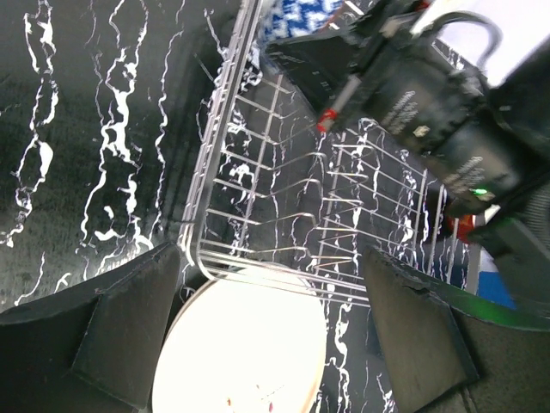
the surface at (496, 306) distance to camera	3.3 inches
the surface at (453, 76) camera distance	8.3 inches
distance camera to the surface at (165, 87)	12.7 inches
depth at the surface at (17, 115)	10.1 inches
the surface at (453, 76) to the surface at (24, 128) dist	12.4 inches
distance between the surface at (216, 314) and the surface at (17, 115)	9.4 inches
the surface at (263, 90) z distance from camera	15.3 inches
